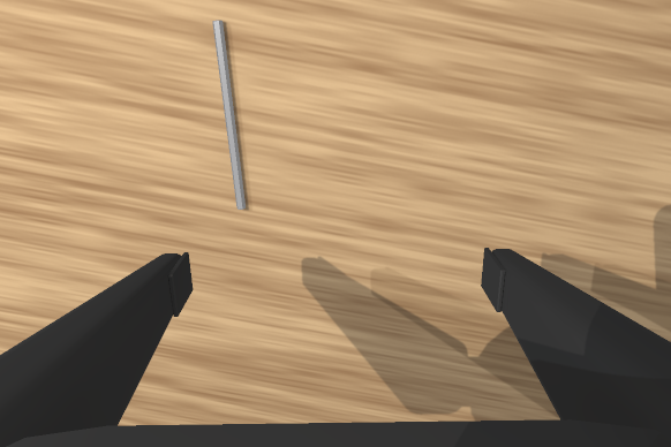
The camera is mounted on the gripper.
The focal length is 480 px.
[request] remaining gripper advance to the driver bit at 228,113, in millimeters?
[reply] 51 millimeters in the pointing direction.
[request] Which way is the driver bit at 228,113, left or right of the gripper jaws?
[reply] It's left for the driver bit at 228,113.
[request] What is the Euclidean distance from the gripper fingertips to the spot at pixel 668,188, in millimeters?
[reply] My estimate: 133 millimeters.
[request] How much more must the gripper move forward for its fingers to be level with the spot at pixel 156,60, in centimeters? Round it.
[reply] The spot at pixel 156,60 is 5 centimeters ahead.
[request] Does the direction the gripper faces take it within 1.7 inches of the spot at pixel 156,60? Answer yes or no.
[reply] No
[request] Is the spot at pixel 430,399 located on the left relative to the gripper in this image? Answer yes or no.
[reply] No
